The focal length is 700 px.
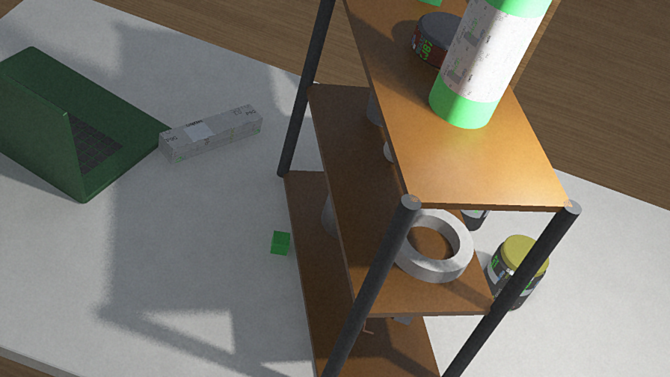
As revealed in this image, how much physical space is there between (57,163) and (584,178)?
2.081 m

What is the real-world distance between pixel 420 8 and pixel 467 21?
24.3 centimetres

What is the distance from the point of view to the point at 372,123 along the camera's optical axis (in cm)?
109.2

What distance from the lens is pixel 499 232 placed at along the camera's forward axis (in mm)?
1303

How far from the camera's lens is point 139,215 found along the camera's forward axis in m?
1.132

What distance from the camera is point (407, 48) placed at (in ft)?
2.913

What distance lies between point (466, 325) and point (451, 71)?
514 mm

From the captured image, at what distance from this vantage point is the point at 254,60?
148.1 cm

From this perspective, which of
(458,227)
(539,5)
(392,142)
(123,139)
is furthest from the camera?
(123,139)

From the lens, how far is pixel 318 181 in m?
1.266

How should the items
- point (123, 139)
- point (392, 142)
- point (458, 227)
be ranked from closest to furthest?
point (392, 142)
point (458, 227)
point (123, 139)

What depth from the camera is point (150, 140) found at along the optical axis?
1234mm

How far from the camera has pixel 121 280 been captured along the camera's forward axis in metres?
1.041

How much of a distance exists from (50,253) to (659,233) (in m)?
1.135

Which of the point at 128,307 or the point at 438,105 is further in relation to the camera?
the point at 128,307

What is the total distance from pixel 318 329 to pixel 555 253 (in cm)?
50.6

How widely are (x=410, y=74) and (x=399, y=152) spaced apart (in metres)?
0.145

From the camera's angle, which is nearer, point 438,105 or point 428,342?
point 438,105

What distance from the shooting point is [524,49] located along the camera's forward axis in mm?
742

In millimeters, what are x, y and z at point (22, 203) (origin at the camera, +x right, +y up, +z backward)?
(-487, -24, -1092)

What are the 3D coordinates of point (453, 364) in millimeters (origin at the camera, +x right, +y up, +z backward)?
(166, -247, -985)

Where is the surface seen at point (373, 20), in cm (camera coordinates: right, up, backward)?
(5.0, 21.9, -91.5)
